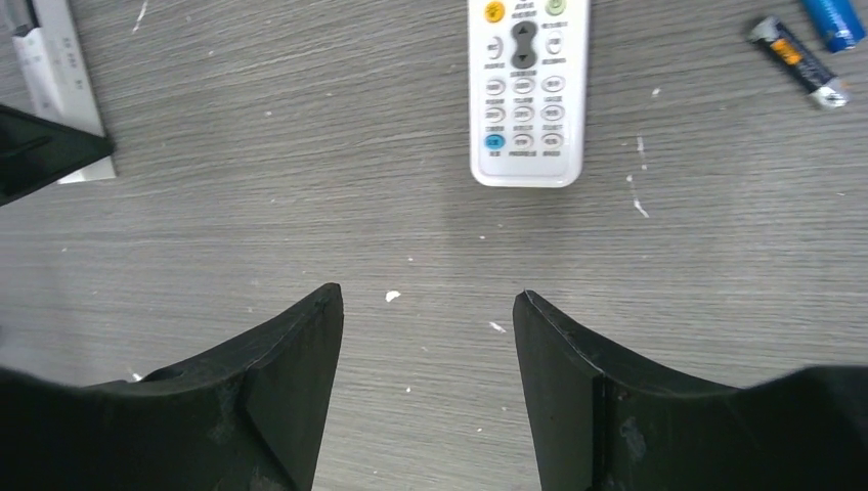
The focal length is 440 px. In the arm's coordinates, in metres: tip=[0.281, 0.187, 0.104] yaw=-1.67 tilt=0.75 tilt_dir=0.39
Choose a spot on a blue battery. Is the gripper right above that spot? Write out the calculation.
Blue battery: pixel (836, 23)
Spot straight below the gripper: (501, 241)
Offset right in the image ~ 0.122 m
Offset up in the image ~ 0.091 m
Image right, in the arm's axes = (cos(yaw), sin(yaw)) = (cos(-1.67), sin(-1.67)) = (-0.099, -0.995)
Image up, in the arm's axes = (-sin(yaw), cos(yaw)) = (0.995, -0.099)
Move = offset right * image right + offset up * image up = 0.122 * (-0.099, -0.995) + 0.091 * (0.995, -0.099) = (0.078, -0.130) m
New position = tip + move = (0.281, 0.187) + (0.078, -0.130) = (0.359, 0.057) m
Length of the move = sqrt(0.078**2 + (-0.130)**2) = 0.152 m
Lined up (within 0.02 m)? 0.152 >= 0.02, so no
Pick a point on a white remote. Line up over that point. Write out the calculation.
White remote: pixel (528, 35)
Spot straight below the gripper: (501, 241)
Offset right in the image ~ 0.016 m
Offset up in the image ~ 0.093 m
Image right, in the arm's axes = (cos(yaw), sin(yaw)) = (cos(-1.67), sin(-1.67)) = (-0.099, -0.995)
Image up, in the arm's axes = (-sin(yaw), cos(yaw)) = (0.995, -0.099)
Move = offset right * image right + offset up * image up = 0.016 * (-0.099, -0.995) + 0.093 * (0.995, -0.099) = (0.091, -0.025) m
New position = tip + move = (0.281, 0.187) + (0.091, -0.025) = (0.372, 0.162) m
Length of the move = sqrt(0.091**2 + (-0.025)**2) = 0.094 m
Lined up already (within 0.02 m)? 0.094 >= 0.02, so no
